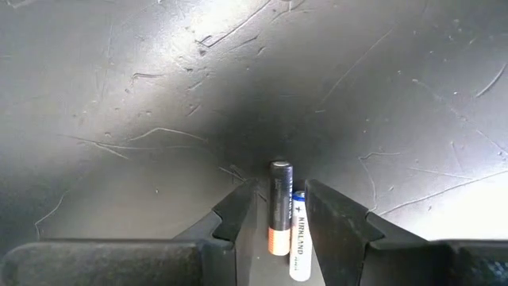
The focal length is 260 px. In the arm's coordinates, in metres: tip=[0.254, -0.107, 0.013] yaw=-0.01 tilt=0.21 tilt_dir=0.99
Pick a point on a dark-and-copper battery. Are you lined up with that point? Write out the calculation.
Dark-and-copper battery: pixel (280, 206)
Going straight down, the gripper lands at: (279, 189)
Gap right in the picture ≈ 0.000 m
Gap up in the picture ≈ -0.008 m
Picture right, in the arm's axes = (cos(yaw), sin(yaw)) = (cos(-0.01), sin(-0.01)) = (1.000, -0.010)
Picture up, in the arm's axes = (-sin(yaw), cos(yaw)) = (0.010, 1.000)
Move = gap right × picture right + gap up × picture up = 0.000 × (1.000, -0.010) + (-0.008) × (0.010, 1.000) = (0.000, -0.008) m
Goal = tip + move = (0.254, -0.107) + (0.000, -0.008) = (0.254, -0.115) m
Length of the move = √(0.000² + (-0.008)²) = 0.008 m
Lined up (within 0.02 m)? 0.008 < 0.02, so yes
